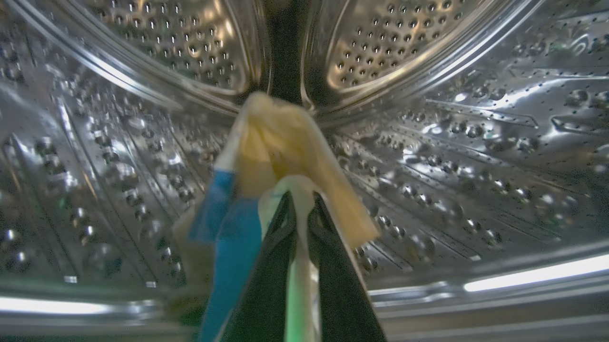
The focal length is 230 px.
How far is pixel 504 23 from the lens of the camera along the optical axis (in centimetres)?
19.9

